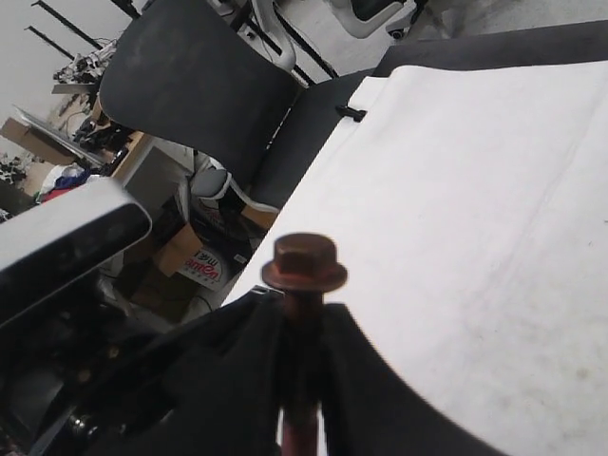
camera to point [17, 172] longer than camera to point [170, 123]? Yes
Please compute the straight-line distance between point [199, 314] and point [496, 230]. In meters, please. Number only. 1.87
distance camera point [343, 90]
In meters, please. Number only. 1.48
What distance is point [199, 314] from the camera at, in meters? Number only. 2.15
